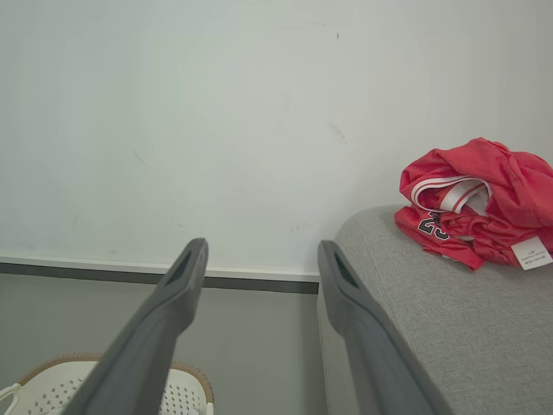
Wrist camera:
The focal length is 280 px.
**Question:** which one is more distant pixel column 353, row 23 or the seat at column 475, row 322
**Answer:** I think pixel column 353, row 23.

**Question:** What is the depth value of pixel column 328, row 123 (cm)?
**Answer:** 56.7 cm, roughly.

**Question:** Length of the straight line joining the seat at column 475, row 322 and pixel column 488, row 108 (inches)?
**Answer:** My estimate is 18.2 in.

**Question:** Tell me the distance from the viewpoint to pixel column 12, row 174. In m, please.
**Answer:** 0.640 m or so.

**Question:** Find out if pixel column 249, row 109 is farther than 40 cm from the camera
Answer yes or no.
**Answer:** Yes

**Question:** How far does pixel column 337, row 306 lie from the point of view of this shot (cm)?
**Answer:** 8.2 cm from the camera.

